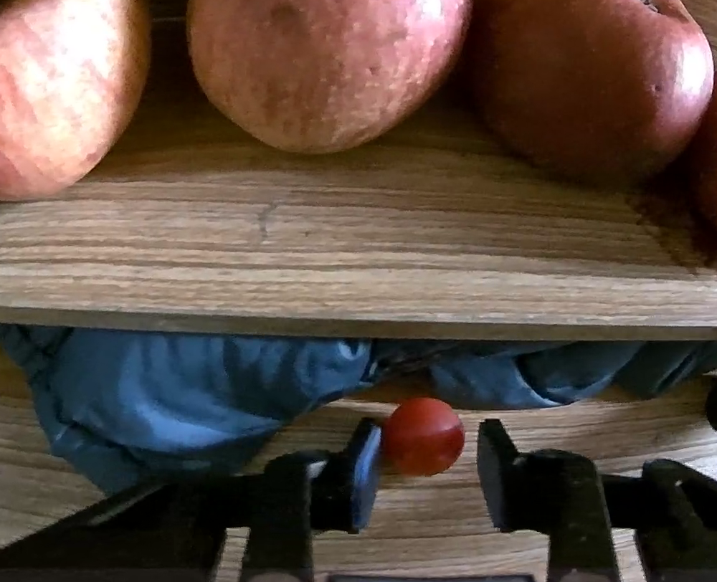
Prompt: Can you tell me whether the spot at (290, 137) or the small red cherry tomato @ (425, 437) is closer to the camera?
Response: The spot at (290, 137)

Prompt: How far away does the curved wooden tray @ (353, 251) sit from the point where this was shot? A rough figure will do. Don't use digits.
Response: Twelve centimetres

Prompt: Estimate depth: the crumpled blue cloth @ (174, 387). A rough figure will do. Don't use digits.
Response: Fourteen centimetres

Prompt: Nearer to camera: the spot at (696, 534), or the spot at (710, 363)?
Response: The spot at (696, 534)

